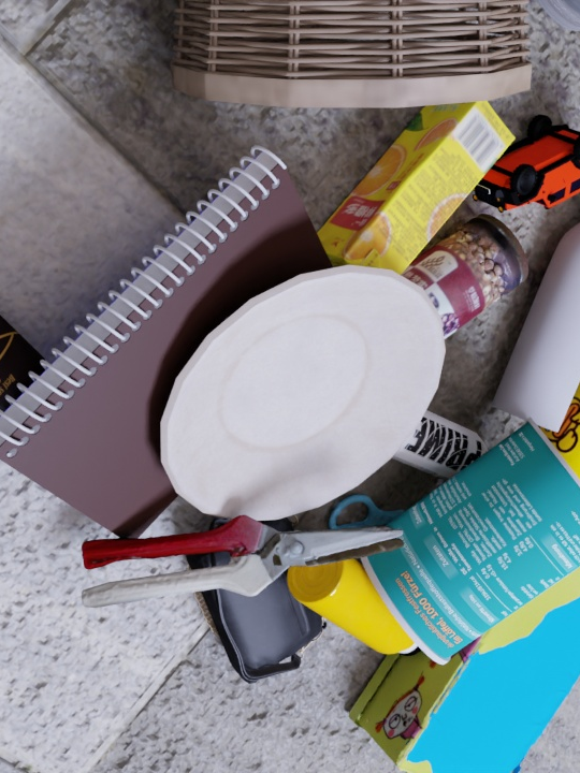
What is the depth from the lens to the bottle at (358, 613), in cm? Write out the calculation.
Edge pixels: (291, 567), (414, 649)
True size across the line of sight ≈ 10.1 cm
Size in pixels = sqrt((414 - 291)^2 + (649 - 567)^2) = 148 px
Focal length ≈ 990 px
Distance from the camera = focal length * true size / size in pixels = 990 * 10.1 / 148 = 67.6 cm
